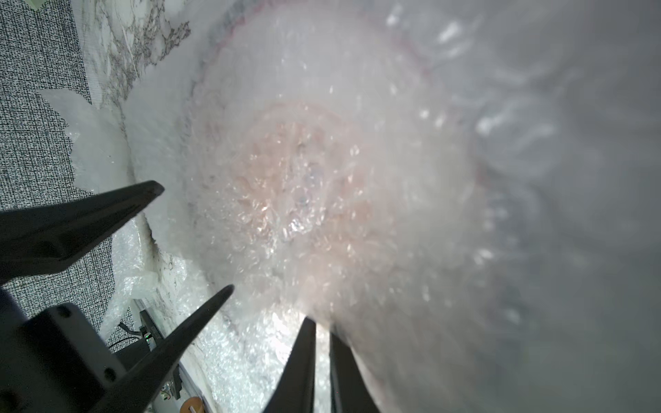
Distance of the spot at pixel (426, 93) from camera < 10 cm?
Yes
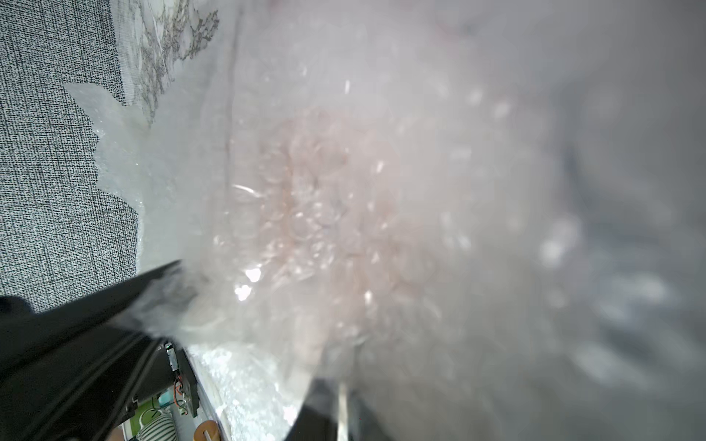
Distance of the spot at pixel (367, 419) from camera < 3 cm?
No
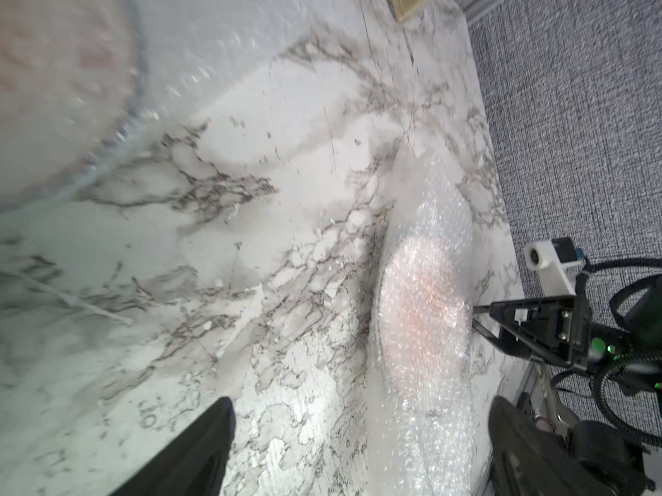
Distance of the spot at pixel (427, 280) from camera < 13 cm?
No
